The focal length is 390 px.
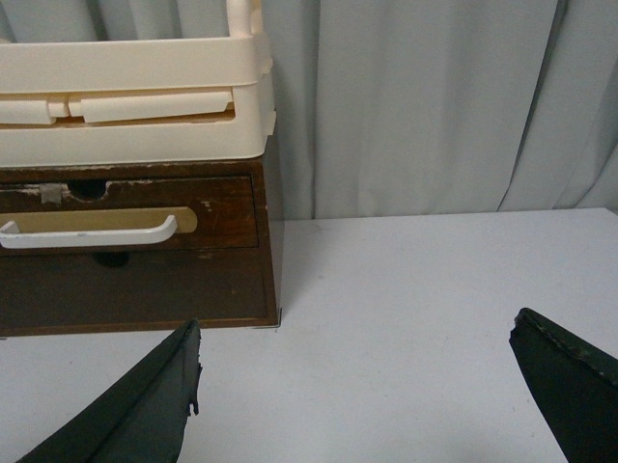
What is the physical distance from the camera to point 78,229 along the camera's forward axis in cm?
37.9

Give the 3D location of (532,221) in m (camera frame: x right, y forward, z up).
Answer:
(0.407, 0.696, 0.027)

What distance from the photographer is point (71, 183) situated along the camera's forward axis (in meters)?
0.362

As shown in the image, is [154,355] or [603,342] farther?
[603,342]

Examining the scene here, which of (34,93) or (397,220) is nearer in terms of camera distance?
(34,93)

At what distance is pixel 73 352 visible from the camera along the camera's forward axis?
44.0 centimetres

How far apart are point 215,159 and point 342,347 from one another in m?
0.251

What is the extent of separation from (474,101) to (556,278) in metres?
0.287

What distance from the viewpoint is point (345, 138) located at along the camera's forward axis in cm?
60.0

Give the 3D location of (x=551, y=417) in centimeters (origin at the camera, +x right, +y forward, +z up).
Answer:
(5.2, 8.1, -3.9)

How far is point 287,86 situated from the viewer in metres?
0.559

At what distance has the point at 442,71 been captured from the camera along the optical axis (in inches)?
21.74

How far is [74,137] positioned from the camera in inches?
13.40

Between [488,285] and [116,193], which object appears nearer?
[116,193]

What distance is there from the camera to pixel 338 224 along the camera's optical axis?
2.247 feet

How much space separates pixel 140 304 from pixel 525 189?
0.639m

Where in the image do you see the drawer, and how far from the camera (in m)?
[227,206], 0.380 m

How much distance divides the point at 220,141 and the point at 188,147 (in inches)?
1.17
